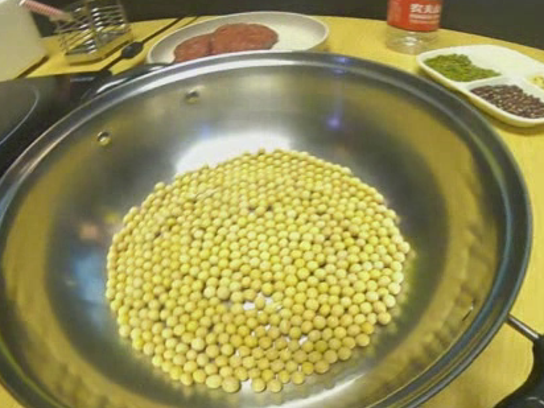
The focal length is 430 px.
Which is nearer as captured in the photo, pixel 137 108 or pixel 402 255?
pixel 402 255

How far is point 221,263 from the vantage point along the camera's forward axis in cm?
21.2

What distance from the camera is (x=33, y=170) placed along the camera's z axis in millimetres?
216

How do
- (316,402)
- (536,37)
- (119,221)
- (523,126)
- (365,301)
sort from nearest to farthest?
(316,402) → (365,301) → (119,221) → (523,126) → (536,37)

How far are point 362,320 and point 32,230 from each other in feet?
0.58

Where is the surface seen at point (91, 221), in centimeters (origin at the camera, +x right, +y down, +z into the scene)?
(-10.5, 0.8, 23.3)

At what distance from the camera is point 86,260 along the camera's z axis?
0.22m

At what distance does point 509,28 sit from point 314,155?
0.45m

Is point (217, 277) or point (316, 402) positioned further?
point (217, 277)

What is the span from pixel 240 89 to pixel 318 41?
23.0cm

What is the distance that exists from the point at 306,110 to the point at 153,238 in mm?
125

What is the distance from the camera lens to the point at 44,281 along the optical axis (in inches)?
7.54

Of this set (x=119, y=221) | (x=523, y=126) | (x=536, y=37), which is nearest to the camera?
(x=119, y=221)

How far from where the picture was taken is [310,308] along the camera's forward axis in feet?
0.62

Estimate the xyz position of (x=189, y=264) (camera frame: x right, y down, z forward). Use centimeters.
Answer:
(-4.3, 3.4, 21.4)

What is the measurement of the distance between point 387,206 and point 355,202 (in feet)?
0.06

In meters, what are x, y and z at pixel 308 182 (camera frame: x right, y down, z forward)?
(0.021, -0.014, 0.244)

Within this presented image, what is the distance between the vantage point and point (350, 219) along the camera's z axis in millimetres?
221

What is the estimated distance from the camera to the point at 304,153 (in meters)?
0.26

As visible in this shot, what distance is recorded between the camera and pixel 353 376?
159 mm

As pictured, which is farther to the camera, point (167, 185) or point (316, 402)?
point (167, 185)

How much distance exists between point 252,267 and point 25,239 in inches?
4.85

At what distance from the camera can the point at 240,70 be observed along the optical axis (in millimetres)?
260
